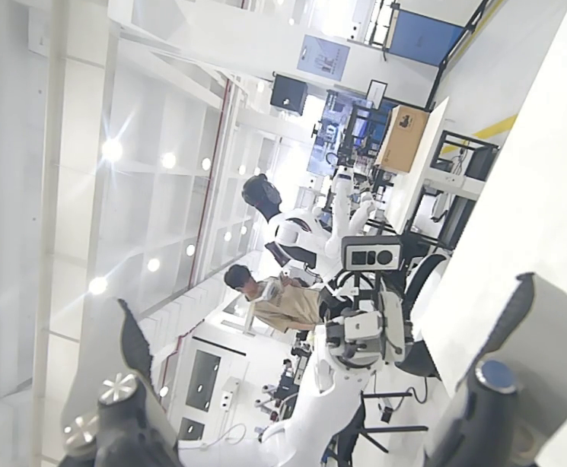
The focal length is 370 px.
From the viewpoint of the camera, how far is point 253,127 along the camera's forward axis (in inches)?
225.77

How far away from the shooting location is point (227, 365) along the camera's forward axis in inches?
208.83

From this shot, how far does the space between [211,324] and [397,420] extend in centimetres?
351.9

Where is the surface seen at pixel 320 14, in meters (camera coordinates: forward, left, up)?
(5.627, -0.640, 3.231)

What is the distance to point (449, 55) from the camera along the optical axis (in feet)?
14.976

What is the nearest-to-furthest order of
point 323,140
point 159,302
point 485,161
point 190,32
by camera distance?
1. point 485,161
2. point 190,32
3. point 323,140
4. point 159,302

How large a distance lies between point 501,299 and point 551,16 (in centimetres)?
244.8

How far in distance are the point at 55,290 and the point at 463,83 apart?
15.609 feet

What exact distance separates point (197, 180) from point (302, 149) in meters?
1.745

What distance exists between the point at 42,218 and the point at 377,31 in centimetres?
488.5

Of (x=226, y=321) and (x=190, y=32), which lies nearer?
(x=190, y=32)

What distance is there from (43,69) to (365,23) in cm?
410.3

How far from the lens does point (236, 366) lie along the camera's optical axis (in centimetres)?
528.3

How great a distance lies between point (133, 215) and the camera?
15.620 feet

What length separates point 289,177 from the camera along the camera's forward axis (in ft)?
18.644

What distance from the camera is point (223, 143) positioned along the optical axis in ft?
18.793

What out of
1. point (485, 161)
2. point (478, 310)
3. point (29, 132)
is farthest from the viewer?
point (29, 132)

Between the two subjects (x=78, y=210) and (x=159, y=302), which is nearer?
(x=78, y=210)

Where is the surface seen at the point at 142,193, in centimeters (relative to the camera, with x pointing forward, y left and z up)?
(473.2, 176.5, 48.0)

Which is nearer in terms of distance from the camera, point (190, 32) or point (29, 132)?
point (29, 132)

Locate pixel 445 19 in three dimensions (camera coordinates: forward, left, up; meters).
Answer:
(3.899, -1.792, 2.266)

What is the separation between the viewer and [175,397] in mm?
5412

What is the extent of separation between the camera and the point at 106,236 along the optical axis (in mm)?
4502
